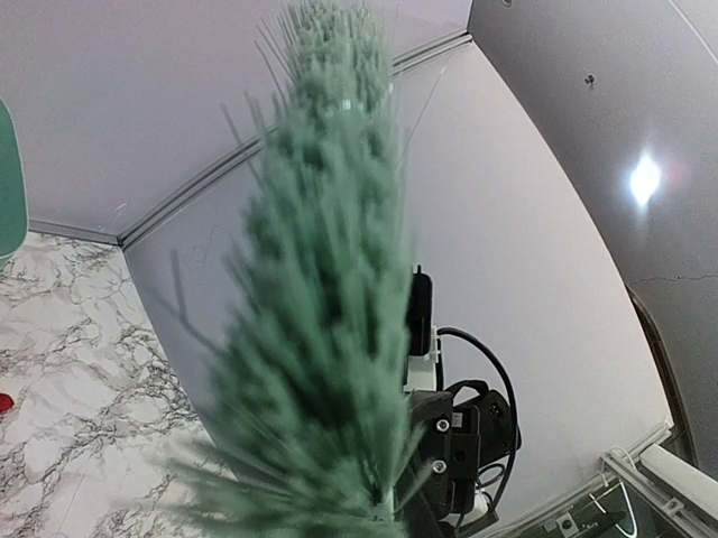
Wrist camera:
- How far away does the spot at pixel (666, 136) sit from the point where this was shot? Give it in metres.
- Its depth is about 1.364 m.
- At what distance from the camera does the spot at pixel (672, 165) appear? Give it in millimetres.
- That's 1430 mm.
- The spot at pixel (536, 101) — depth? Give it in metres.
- About 2.156 m.
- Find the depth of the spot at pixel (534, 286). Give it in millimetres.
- 709 mm, roughly.
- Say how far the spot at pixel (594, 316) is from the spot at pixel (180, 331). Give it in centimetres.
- It's about 90.3 cm.
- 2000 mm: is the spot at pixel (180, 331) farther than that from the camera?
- no
